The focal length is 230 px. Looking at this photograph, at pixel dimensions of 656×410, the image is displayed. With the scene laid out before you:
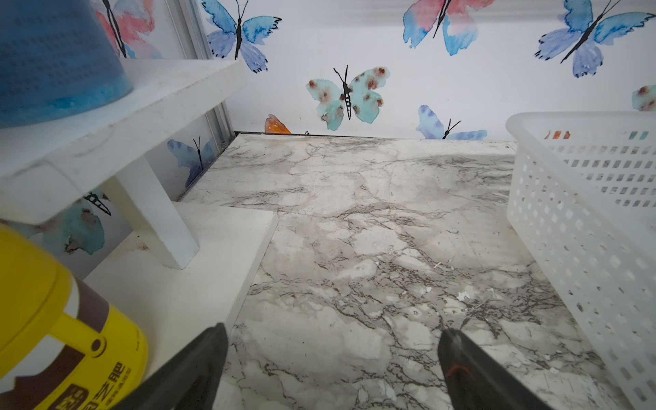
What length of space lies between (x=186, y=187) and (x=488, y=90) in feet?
1.813

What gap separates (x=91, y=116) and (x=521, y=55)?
517 millimetres

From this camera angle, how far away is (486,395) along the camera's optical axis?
67 mm

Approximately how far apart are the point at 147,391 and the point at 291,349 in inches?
5.14

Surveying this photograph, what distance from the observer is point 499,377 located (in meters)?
0.067

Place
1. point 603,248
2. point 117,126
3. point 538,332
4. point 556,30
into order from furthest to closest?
point 556,30, point 538,332, point 603,248, point 117,126

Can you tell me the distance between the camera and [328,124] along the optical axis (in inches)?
18.41

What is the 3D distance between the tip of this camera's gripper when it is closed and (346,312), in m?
0.111

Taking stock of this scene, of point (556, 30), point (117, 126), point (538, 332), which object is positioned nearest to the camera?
point (117, 126)

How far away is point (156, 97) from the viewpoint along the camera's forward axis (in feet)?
0.375

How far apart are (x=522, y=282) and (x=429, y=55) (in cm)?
34.4

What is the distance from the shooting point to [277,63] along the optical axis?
0.418 meters

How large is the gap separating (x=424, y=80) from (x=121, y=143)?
17.10 inches

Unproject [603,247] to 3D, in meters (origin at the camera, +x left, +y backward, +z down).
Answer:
(-0.172, -0.145, 0.022)

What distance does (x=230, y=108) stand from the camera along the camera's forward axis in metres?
0.478

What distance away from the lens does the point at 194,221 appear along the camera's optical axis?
0.856 feet

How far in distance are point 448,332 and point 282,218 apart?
224 millimetres

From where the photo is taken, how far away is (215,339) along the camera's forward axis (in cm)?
9.3

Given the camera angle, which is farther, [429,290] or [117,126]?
[429,290]

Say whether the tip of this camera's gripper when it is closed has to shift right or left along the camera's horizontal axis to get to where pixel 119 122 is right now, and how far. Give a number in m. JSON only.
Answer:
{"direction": "left", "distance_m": 0.087}

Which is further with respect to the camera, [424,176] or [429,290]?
[424,176]

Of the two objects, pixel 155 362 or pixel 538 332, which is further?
pixel 538 332

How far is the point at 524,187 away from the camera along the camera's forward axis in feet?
0.728

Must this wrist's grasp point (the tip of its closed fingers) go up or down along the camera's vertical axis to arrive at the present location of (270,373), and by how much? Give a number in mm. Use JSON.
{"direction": "down", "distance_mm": 63}

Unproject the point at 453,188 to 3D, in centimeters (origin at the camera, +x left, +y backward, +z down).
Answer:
(-17.1, -32.2, -2.8)

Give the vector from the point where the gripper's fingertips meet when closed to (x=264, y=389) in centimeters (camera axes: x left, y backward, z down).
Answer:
(4.7, -6.7, 6.8)

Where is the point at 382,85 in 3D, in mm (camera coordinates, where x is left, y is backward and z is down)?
(-93, -413, -208)
